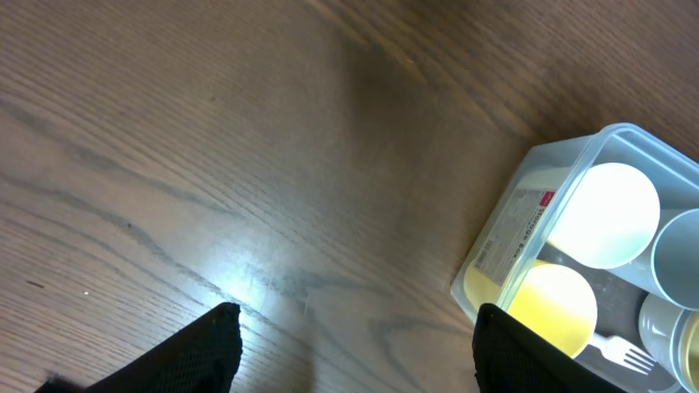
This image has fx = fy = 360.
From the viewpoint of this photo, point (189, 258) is 12.0 inches away.
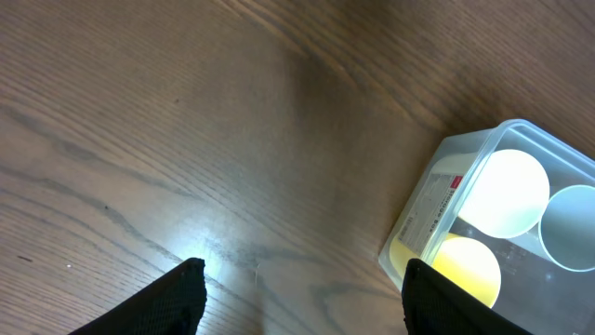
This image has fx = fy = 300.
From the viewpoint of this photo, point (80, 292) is 11.9 inches away.
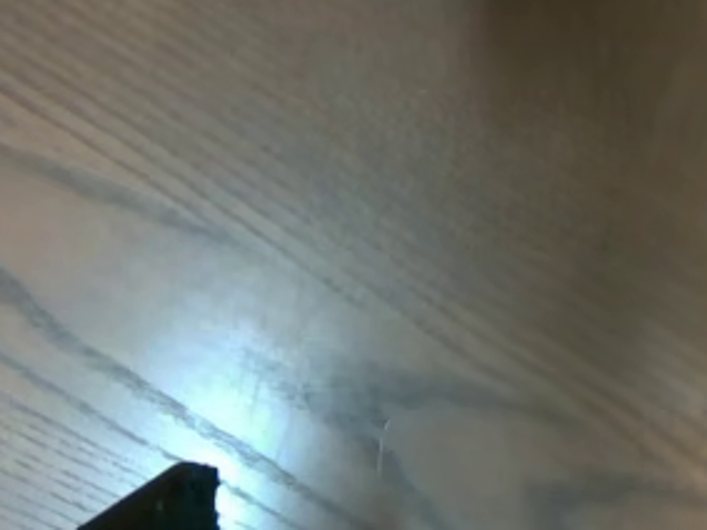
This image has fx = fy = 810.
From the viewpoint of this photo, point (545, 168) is 11.9 inches away.
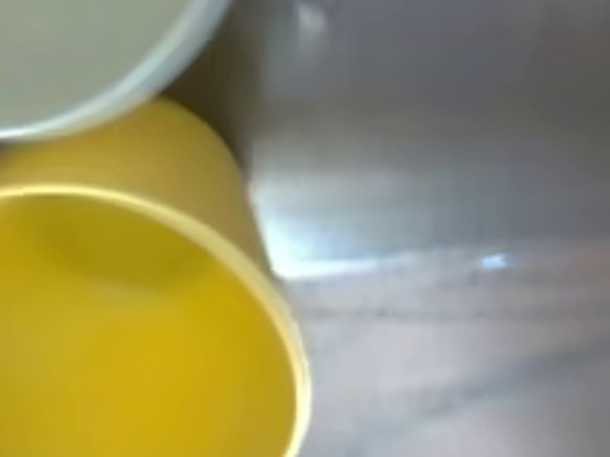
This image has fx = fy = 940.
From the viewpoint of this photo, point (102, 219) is 8.4 inches away.
